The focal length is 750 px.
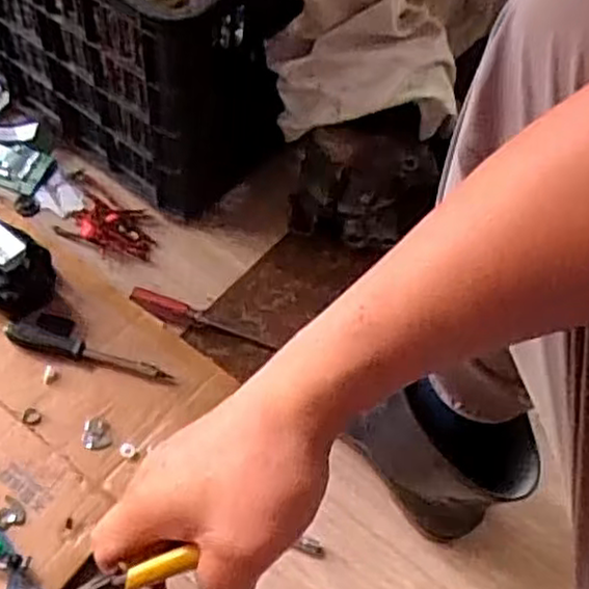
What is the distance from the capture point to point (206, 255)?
84.7 centimetres

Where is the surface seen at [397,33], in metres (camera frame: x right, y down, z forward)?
(0.093, -0.238, 0.719)

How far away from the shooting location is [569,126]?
29.4 centimetres

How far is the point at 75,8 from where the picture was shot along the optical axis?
2.344ft

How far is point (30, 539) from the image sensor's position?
640mm

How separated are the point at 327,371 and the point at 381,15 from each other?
20.01 inches

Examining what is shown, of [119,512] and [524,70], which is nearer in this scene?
[119,512]

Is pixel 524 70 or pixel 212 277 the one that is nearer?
pixel 524 70

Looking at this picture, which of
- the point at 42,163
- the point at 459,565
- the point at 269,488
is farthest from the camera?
the point at 42,163

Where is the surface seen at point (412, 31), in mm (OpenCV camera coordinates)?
(109, -244, 734)

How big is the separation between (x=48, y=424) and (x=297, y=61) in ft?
1.37

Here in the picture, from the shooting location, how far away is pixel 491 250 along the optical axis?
11.36 inches

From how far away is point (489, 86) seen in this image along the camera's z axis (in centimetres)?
38.4

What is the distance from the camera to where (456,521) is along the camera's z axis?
0.66 metres

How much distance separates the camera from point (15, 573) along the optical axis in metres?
0.62

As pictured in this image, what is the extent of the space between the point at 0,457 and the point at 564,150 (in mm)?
574

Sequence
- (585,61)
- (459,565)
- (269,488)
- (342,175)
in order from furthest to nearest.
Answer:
1. (342,175)
2. (459,565)
3. (585,61)
4. (269,488)

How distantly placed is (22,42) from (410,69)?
424 mm

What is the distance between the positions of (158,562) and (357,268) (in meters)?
0.58

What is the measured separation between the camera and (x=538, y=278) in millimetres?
287

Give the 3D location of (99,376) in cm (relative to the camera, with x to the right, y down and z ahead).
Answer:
(-19.5, 8.2, 73.0)

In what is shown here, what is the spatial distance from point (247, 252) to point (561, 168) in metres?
0.59

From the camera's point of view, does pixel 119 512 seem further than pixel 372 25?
No
